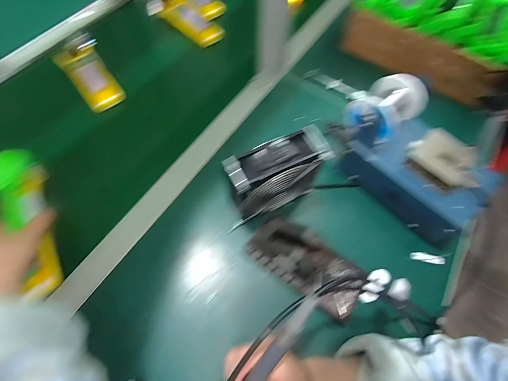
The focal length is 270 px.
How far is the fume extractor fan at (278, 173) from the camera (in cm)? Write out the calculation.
Opposite edges: (231, 192), (333, 151)
Real span: about 14.6 cm
Apparent span = sqrt((333 - 231)^2 + (192 - 151)^2) = 110 px
Depth = focal length * real span / apparent span = 270 * 14.6 / 110 = 35.8 cm
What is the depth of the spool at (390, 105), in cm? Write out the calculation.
Opposite edges: (346, 131), (424, 83)
Real span: about 12.4 cm
Apparent span = sqrt((424 - 346)^2 + (131 - 83)^2) = 92 px
Depth = focal length * real span / apparent span = 270 * 12.4 / 92 = 36.4 cm
